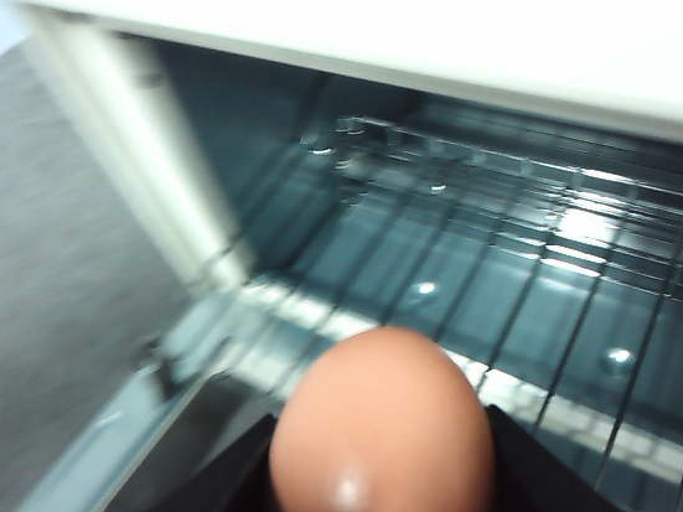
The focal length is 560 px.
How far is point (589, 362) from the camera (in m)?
0.260
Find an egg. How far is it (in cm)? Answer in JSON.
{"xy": [383, 461], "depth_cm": 8.9}
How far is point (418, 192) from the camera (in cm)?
33.7
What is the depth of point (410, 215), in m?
0.333
